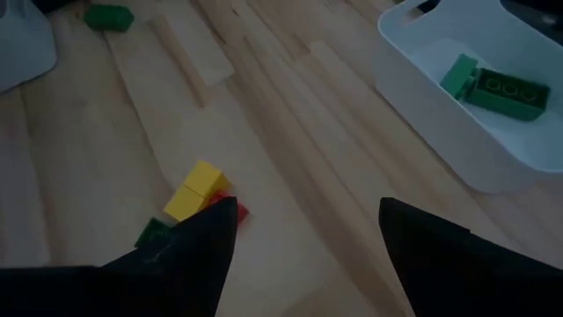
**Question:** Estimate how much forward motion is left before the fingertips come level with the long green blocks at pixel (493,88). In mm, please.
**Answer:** 197 mm.

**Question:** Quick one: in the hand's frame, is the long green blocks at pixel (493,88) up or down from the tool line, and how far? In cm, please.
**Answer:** 2.3 cm up.

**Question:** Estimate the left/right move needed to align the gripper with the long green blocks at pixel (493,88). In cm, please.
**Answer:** 19.9 cm right.

